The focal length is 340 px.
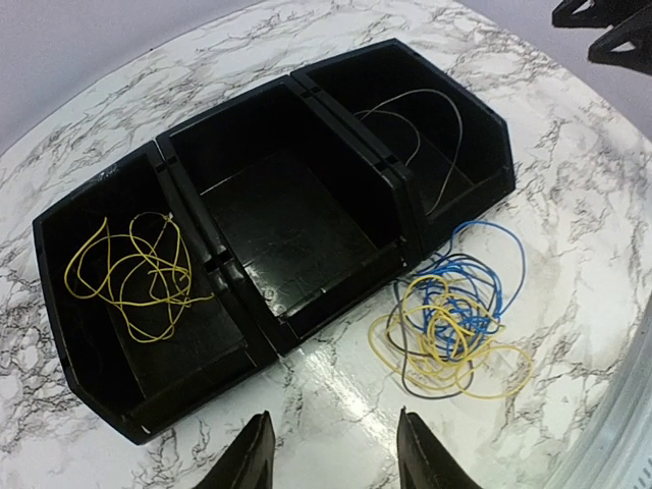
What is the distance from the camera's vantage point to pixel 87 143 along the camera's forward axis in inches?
13.10

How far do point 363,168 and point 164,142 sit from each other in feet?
0.479

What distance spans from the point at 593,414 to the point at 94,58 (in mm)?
748

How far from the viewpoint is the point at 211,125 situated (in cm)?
24.4

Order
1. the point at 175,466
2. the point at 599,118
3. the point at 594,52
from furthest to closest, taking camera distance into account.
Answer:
the point at 599,118, the point at 175,466, the point at 594,52

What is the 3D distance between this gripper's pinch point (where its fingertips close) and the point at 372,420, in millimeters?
147

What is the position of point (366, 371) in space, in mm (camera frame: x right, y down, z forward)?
(24, 86, 236)

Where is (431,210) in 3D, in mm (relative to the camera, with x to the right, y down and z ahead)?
(85, -35, 288)

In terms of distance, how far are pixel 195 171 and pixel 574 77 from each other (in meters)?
0.579

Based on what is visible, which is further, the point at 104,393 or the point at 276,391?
the point at 276,391

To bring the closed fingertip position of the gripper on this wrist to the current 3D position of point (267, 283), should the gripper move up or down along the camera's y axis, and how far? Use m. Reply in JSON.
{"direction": "up", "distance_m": 0.028}

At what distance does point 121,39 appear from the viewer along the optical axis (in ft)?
1.280

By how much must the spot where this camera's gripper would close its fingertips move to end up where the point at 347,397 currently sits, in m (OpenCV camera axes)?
(0.010, 0.050, 0.135)

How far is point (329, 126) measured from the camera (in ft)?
0.763

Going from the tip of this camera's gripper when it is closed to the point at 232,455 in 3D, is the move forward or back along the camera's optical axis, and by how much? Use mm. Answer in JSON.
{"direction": "back", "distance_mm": 25}

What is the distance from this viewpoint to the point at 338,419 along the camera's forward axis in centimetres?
22.1

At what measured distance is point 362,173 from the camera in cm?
23.1

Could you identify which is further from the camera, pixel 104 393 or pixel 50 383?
pixel 50 383

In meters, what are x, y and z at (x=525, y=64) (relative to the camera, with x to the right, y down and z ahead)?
(0.297, -0.287, 0.419)

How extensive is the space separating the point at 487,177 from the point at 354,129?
119 millimetres

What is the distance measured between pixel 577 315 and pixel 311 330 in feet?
0.782

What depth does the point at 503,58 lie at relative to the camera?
42.0 centimetres

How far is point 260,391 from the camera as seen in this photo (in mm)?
228

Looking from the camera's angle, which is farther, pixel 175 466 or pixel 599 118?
pixel 599 118

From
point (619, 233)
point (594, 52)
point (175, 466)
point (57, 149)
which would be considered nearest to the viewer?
point (594, 52)

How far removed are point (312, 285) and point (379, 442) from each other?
0.416 ft

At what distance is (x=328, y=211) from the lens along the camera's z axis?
28.9 cm
